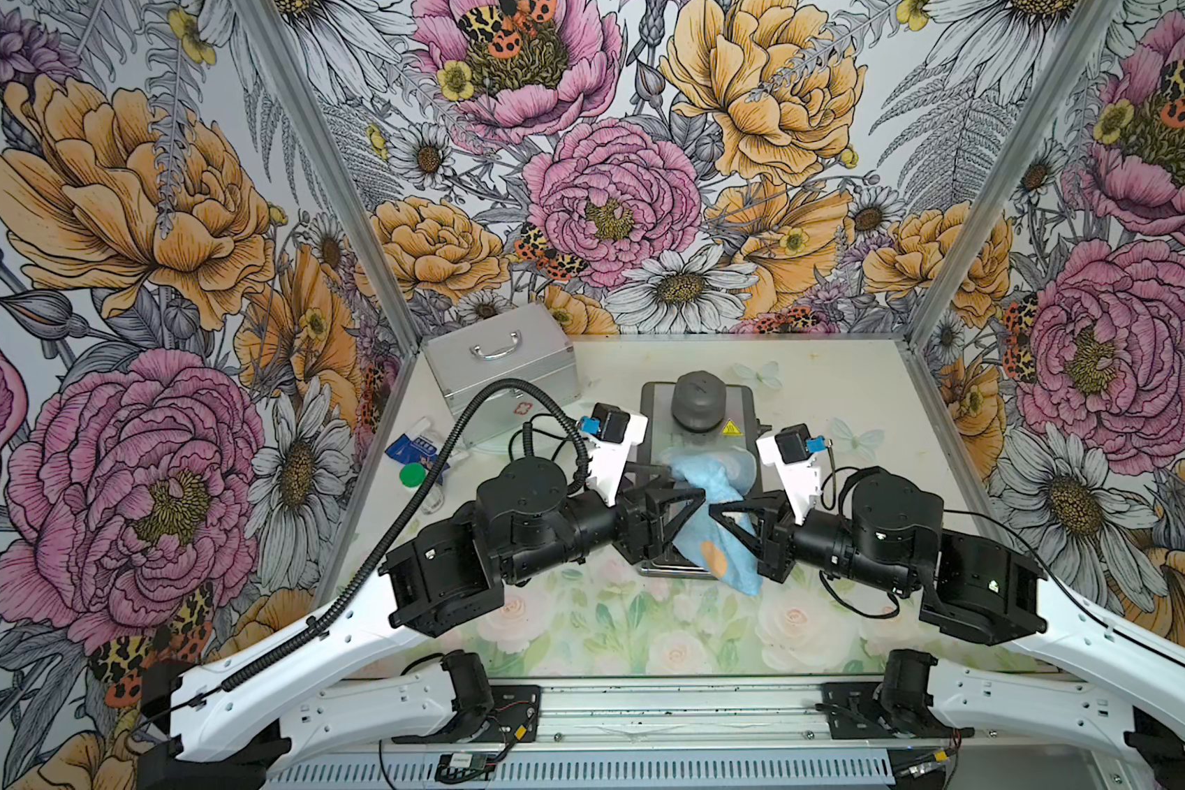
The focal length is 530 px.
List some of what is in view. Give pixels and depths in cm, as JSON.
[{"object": "aluminium base rail", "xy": [641, 714], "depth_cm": 76.9}, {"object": "white vented cable duct", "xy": [410, 770], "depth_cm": 71.4}]
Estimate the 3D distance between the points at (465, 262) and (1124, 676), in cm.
113.9
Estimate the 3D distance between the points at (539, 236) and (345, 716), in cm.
83.5
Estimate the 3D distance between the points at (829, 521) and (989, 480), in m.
0.705
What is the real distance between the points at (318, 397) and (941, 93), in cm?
117.2
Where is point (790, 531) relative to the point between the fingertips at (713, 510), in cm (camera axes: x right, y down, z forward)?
6.2, 0.0, -9.0
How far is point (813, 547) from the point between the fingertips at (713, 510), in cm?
12.3
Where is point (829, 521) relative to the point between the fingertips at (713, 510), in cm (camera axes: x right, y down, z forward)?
10.5, -0.7, -7.7
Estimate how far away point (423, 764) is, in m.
0.722
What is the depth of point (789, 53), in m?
0.821
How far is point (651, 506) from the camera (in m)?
0.499
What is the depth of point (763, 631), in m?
0.832
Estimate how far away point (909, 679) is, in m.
0.661
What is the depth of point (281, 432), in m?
0.826
